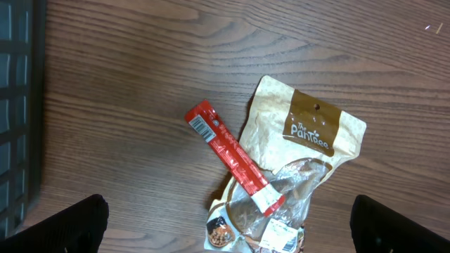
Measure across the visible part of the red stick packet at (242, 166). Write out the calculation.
Real size ≈ 15.7 cm
Edge pixels: (194, 107), (277, 209)
Size in pixels = √((277 − 194)² + (209 − 107)²) = 132 px
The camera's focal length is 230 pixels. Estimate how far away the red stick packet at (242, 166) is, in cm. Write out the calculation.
Depth = focal length × real size ÷ size in pixels = 230 × 15.7 ÷ 132 = 27.4 cm
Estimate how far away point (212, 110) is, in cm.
26.5
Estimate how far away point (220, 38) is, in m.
0.252
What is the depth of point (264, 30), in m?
0.256
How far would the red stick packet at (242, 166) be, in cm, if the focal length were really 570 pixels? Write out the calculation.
Depth = focal length × real size ÷ size in pixels = 570 × 15.7 ÷ 132 = 67.8 cm
